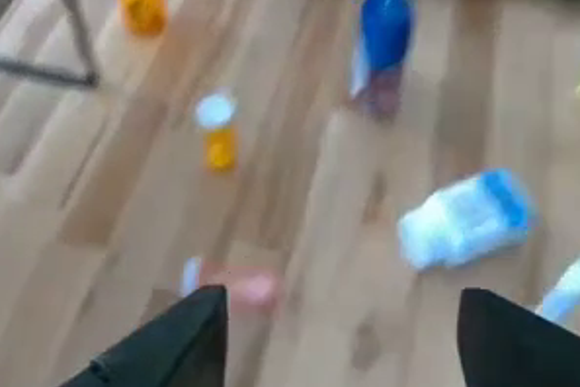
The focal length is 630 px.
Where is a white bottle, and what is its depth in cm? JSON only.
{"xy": [473, 219], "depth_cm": 44.0}
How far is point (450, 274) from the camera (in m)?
0.46
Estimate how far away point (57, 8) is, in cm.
59.7
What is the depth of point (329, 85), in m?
0.56
